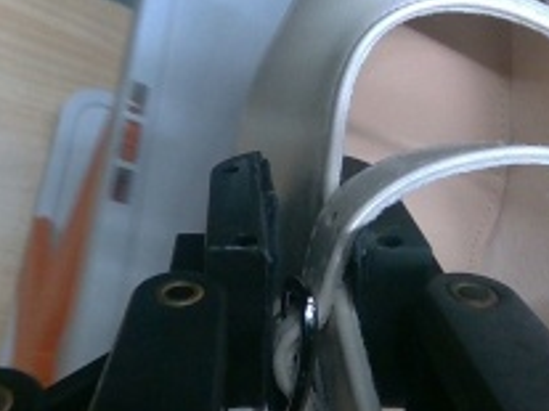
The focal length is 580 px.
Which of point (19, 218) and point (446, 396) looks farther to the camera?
point (19, 218)

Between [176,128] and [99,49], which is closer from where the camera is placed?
[176,128]

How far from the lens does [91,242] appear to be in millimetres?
144

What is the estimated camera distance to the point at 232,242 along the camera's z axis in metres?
0.082

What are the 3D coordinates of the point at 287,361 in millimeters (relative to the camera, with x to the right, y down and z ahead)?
(2, 23, 86)

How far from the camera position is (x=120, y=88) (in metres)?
0.164

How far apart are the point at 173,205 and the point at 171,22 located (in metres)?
0.059

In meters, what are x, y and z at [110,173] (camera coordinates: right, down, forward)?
(-0.044, -0.008, 0.150)

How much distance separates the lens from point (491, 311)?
0.071m

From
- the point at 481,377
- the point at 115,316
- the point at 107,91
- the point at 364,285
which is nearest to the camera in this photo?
the point at 481,377

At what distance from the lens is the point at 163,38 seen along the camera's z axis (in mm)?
171

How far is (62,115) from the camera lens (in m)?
0.321

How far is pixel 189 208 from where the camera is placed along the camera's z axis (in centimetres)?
16.1

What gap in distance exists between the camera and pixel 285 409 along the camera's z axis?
86mm

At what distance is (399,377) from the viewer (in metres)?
0.084

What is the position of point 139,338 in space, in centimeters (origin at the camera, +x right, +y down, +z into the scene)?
(-1.5, 1.5, 6.5)

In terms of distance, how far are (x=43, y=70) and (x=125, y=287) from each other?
0.231 m

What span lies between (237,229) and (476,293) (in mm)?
33

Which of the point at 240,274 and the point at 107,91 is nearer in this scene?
the point at 240,274

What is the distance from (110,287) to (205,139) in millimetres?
53

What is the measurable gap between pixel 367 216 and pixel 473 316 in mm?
24

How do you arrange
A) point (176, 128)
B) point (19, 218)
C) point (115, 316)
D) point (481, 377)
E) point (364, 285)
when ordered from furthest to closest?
point (19, 218), point (176, 128), point (115, 316), point (364, 285), point (481, 377)
